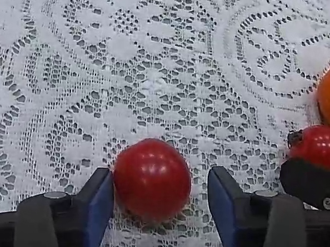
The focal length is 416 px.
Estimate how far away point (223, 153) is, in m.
0.199
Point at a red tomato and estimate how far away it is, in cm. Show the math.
Pixel: (152, 179)
Edges: (129, 146), (173, 218)
Span in pixels = √((173 - 129)² + (218 - 146)²) = 84 px
Actual span ≈ 3.2 cm
Depth = focal length × actual span / span in pixels = 416 × 3.2 / 84 = 15.8 cm
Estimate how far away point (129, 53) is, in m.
0.208
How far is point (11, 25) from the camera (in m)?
0.192
